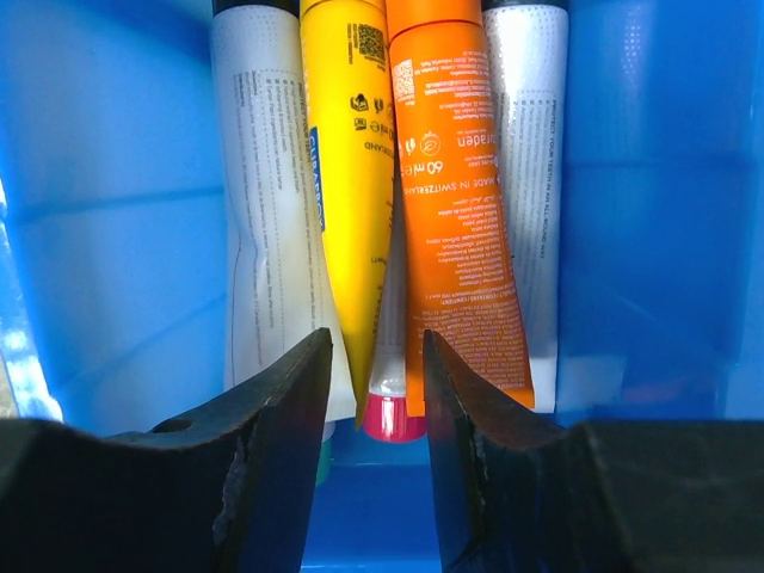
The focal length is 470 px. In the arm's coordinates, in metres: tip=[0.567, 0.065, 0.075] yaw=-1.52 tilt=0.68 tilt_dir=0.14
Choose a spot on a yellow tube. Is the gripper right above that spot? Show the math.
Yellow tube: at (349, 179)
Going straight down, the gripper lands at: (375, 336)
Offset right in the picture ≈ -0.007 m
Offset up in the picture ≈ 0.050 m
Picture right, in the arm's axes = (cos(yaw), sin(yaw)) = (cos(-1.52), sin(-1.52)) = (0.051, -0.999)
Picture up, in the arm's axes = (-sin(yaw), cos(yaw)) = (0.999, 0.051)
Move = offset right × picture right + offset up × picture up = -0.007 × (0.051, -0.999) + 0.050 × (0.999, 0.051) = (0.050, 0.010) m
Target = tip + move = (0.567, 0.065) + (0.050, 0.010) = (0.617, 0.075) m
Distance to move = √(0.050² + 0.010²) = 0.051 m
Lined up (within 0.02 m)? 0.051 ≥ 0.02, so no
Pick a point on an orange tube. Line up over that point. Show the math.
Orange tube: at (458, 190)
Going straight down, the gripper lands at: (375, 336)
Offset right in the picture ≈ 0.026 m
Offset up in the picture ≈ 0.047 m
Picture right, in the arm's axes = (cos(yaw), sin(yaw)) = (cos(-1.52), sin(-1.52)) = (0.051, -0.999)
Picture up, in the arm's axes = (-sin(yaw), cos(yaw)) = (0.999, 0.051)
Move = offset right × picture right + offset up × picture up = 0.026 × (0.051, -0.999) + 0.047 × (0.999, 0.051) = (0.048, -0.024) m
Target = tip + move = (0.567, 0.065) + (0.048, -0.024) = (0.615, 0.041) m
Distance to move = √(0.048² + (-0.024)²) = 0.054 m
Lined up already (within 0.02 m)? 0.054 ≥ 0.02, so no
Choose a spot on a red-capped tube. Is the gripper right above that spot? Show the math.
Red-capped tube: at (394, 412)
Going straight down, the gripper lands at: (375, 336)
Offset right in the picture ≈ 0.005 m
Offset up in the picture ≈ -0.034 m
Picture right, in the arm's axes = (cos(yaw), sin(yaw)) = (cos(-1.52), sin(-1.52)) = (0.051, -0.999)
Picture up, in the arm's axes = (-sin(yaw), cos(yaw)) = (0.999, 0.051)
Move = offset right × picture right + offset up × picture up = 0.005 × (0.051, -0.999) + (-0.034) × (0.999, 0.051) = (-0.034, -0.007) m
Target = tip + move = (0.567, 0.065) + (-0.034, -0.007) = (0.533, 0.058) m
Distance to move = √((-0.034)² + (-0.007)²) = 0.035 m
Lined up (within 0.02 m)? 0.035 ≥ 0.02, so no
